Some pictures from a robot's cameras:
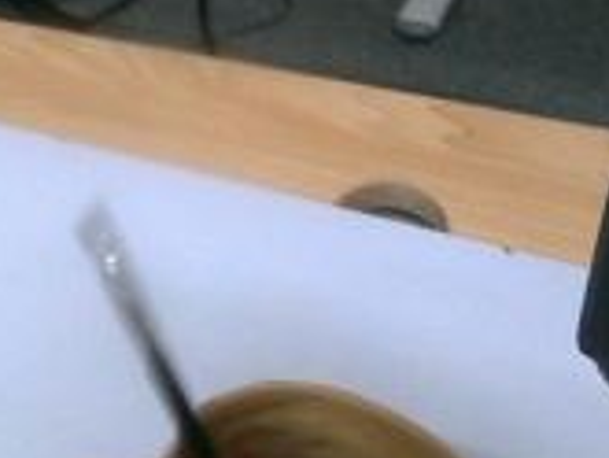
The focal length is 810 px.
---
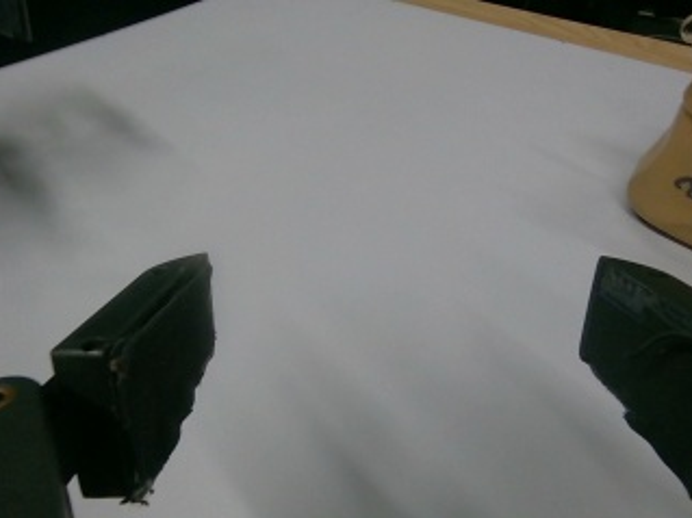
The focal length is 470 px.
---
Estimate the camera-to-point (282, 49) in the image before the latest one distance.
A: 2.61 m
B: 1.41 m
B
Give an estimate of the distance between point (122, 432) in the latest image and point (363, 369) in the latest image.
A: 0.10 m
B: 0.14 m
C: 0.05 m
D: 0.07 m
B
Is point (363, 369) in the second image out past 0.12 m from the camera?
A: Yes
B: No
A
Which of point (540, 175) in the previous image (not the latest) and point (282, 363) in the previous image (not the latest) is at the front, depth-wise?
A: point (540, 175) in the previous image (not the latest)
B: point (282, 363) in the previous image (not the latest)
B
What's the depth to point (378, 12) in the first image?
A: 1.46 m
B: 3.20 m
A
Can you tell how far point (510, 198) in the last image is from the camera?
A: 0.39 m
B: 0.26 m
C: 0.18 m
B
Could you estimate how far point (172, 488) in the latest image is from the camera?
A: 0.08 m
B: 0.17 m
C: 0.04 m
B
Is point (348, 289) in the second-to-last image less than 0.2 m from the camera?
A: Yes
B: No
B
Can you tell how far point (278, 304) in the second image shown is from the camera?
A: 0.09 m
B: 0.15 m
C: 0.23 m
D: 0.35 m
C
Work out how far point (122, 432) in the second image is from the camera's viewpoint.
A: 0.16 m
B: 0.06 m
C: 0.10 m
B
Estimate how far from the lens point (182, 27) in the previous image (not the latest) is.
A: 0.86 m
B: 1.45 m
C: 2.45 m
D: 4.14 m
B
